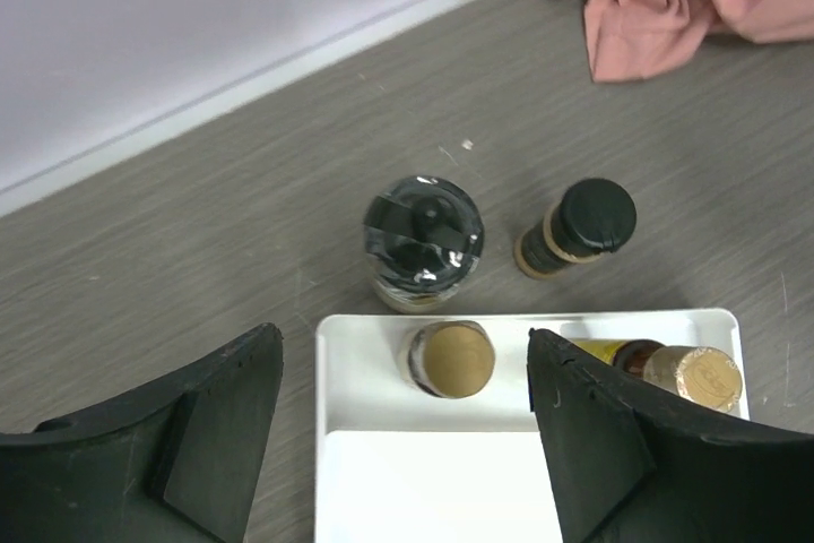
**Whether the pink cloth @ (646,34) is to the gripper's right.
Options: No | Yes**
Yes

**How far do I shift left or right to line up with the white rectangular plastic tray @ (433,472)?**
Right 17 mm

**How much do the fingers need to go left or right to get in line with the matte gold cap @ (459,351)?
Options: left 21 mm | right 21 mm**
right 21 mm

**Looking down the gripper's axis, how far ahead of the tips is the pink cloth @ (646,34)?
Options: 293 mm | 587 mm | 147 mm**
293 mm

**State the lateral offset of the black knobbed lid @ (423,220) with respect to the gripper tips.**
Right 9 mm

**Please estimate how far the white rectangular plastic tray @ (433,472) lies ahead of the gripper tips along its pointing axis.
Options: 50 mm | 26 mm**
26 mm

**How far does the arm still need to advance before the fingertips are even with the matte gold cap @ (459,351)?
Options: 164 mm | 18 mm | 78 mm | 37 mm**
18 mm

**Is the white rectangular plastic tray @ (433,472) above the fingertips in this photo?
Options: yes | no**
no

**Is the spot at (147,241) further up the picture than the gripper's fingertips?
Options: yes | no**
yes

